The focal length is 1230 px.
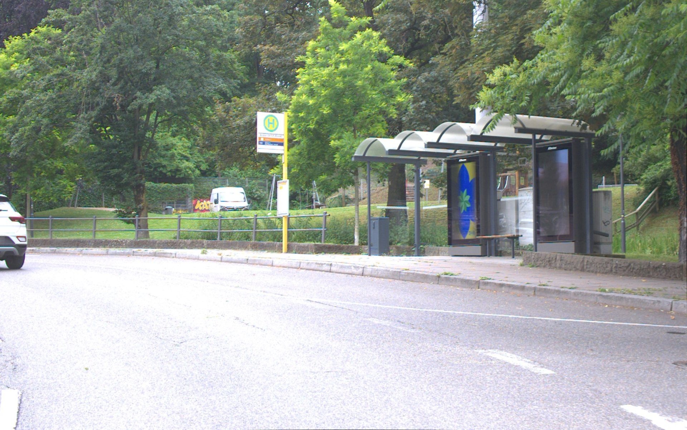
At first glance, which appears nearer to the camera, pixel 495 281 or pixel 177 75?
pixel 495 281

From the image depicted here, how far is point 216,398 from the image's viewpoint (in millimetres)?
9291

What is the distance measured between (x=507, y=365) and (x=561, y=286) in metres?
7.44

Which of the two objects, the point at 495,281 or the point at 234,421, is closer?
the point at 234,421

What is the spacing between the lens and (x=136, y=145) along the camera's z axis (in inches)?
1526

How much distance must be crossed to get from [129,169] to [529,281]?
73.1 feet

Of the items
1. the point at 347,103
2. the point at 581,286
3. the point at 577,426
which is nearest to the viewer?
the point at 577,426

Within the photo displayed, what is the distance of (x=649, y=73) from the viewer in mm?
15009

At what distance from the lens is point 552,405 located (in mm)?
8962

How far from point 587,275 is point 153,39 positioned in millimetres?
21782

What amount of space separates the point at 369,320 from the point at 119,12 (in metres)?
25.3

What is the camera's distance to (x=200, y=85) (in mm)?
37712

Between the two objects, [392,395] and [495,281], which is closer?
[392,395]

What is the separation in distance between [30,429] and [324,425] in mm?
1978

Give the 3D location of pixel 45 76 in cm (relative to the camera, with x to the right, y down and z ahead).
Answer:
(-1082, -486, 4487)

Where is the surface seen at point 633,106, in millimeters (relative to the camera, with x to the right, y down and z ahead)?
(4151, -1469, 17411)

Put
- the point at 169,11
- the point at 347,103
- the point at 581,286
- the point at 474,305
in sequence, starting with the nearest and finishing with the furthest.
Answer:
the point at 474,305 → the point at 581,286 → the point at 347,103 → the point at 169,11

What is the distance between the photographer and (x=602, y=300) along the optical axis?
55.0 ft

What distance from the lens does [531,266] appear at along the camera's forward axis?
887 inches

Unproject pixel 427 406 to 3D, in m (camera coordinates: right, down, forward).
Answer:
(0.63, 1.43, 9.01)

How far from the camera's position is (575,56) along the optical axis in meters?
17.0

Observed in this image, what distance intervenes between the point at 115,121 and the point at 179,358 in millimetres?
29870

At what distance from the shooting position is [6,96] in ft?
147
